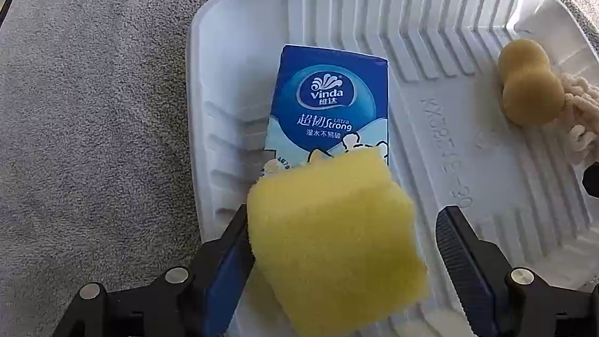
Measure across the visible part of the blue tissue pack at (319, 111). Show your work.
Actual size ≈ 5.0 cm
Opposite edges: (270, 109), (387, 115)
Apparent size = √((387 − 270)² + (115 − 109)²) = 117 px
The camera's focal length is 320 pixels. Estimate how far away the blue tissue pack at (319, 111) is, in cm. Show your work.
Distance from the camera = focal length × actual size ÷ apparent size = 320 × 5.0 ÷ 117 = 13.7 cm
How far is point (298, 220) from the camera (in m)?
0.095
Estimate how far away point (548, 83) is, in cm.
15.4
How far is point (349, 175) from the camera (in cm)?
10.4
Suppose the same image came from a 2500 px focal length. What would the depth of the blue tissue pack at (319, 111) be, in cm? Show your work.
Distance from the camera = focal length × actual size ÷ apparent size = 2500 × 5.0 ÷ 117 = 106.8 cm
